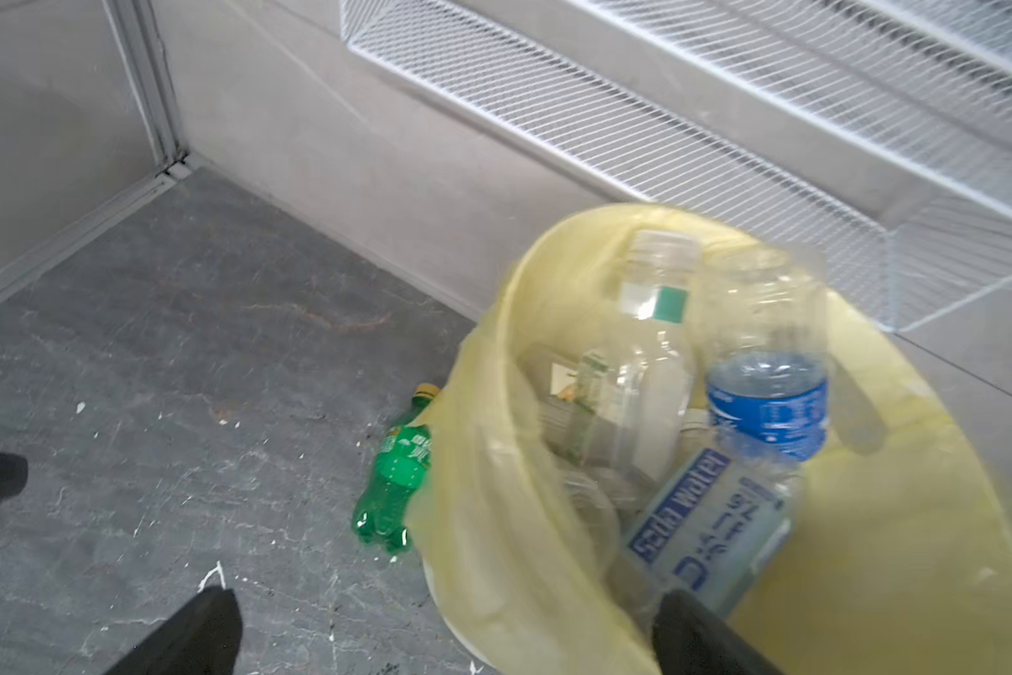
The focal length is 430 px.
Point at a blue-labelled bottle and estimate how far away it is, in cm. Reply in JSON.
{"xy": [748, 384], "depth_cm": 28.5}
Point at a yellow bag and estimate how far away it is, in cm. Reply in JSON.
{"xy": [912, 606], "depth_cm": 21.9}
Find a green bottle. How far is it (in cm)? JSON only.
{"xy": [403, 460], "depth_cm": 40.4}
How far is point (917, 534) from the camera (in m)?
0.24
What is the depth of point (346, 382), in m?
0.50
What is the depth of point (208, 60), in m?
0.53
